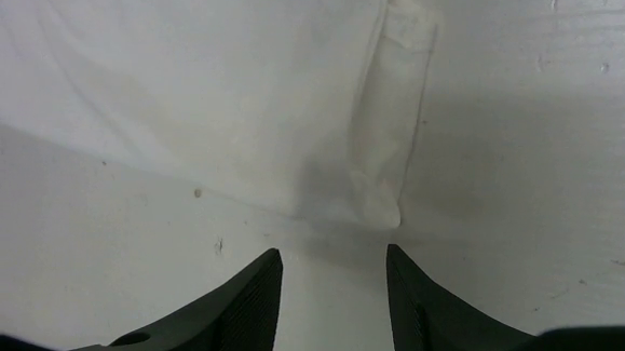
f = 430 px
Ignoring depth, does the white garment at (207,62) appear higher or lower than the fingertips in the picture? higher
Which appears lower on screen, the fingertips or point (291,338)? point (291,338)
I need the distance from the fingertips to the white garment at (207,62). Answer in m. 0.098 m
